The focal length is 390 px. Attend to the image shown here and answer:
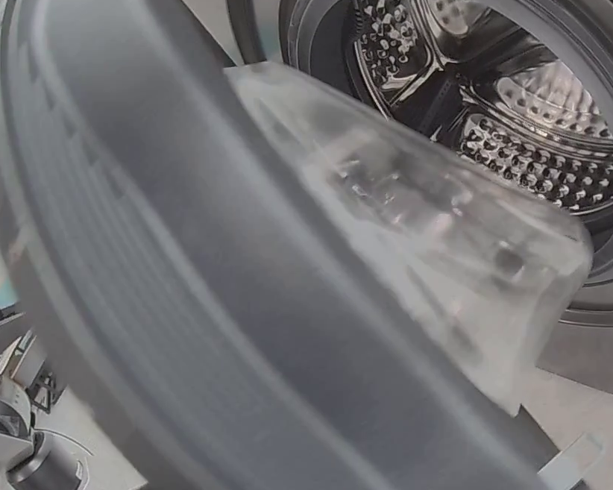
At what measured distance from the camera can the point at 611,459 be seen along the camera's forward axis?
379 mm

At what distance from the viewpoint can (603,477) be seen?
37.4cm

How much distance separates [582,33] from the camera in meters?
0.125

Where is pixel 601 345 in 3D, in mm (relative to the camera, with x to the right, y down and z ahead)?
(306, 115, 326)

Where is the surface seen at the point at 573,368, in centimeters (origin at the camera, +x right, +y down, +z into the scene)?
(35.4, 17.9, 43.2)

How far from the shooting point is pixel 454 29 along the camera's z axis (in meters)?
0.520

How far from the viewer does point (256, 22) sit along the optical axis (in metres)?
0.310

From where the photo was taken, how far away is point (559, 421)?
18.55 inches

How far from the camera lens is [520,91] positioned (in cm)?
48.9

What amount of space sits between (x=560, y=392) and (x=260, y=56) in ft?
2.013

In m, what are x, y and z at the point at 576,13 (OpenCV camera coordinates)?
(0.105, -0.102, 0.121)

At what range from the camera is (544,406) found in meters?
0.503

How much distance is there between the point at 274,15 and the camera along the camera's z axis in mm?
286
